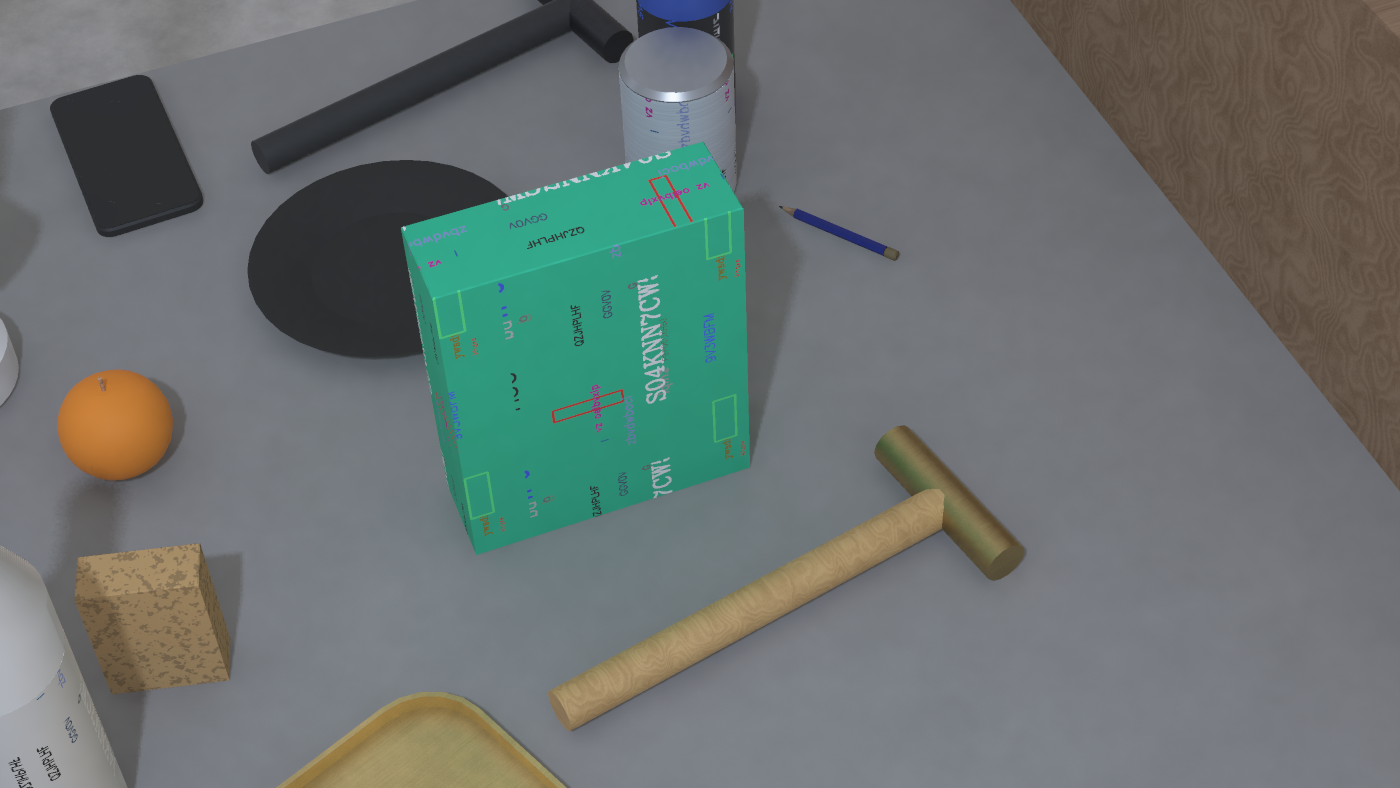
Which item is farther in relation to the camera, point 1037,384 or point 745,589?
point 1037,384

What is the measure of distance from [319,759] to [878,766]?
30.1 centimetres

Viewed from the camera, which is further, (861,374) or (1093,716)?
(861,374)

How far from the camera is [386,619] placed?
1288mm

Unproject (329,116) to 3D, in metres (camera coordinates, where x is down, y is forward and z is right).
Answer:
(-0.191, 1.549, -0.255)

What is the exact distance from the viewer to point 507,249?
1.182 m

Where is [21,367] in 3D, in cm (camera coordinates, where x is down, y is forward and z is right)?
(-1.7, 143.2, -43.2)

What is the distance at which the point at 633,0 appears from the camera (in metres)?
1.664

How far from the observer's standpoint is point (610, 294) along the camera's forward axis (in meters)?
1.205

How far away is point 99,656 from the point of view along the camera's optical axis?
1232mm

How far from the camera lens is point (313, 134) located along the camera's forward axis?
154.3cm

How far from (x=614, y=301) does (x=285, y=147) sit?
419mm

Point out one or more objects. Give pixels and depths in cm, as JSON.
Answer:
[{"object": "box", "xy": [153, 618], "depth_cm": 121.3}, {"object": "plate", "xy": [354, 254], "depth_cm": 148.6}]

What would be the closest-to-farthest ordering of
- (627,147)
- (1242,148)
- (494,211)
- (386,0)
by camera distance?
1. (494,211)
2. (1242,148)
3. (627,147)
4. (386,0)

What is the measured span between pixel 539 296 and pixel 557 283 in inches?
0.47

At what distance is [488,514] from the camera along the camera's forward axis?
1.295 m

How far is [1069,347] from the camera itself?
1.414m

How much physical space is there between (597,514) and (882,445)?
0.571 feet
